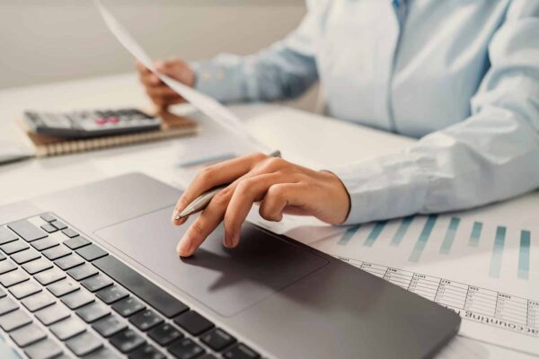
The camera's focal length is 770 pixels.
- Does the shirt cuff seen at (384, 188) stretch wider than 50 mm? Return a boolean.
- True
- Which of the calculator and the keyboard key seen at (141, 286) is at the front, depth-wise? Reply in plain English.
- Of the calculator and the keyboard key seen at (141, 286), the lower depth value goes to the keyboard key.
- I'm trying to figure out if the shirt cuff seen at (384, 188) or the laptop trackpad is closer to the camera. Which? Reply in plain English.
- Measured from the camera, the closer of the shirt cuff seen at (384, 188) and the laptop trackpad is the laptop trackpad.
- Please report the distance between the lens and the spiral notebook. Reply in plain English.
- The scene depth at the spiral notebook is 813 mm.
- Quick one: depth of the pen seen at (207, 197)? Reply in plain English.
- Seen from the camera, the pen seen at (207, 197) lies at a depth of 585 mm.
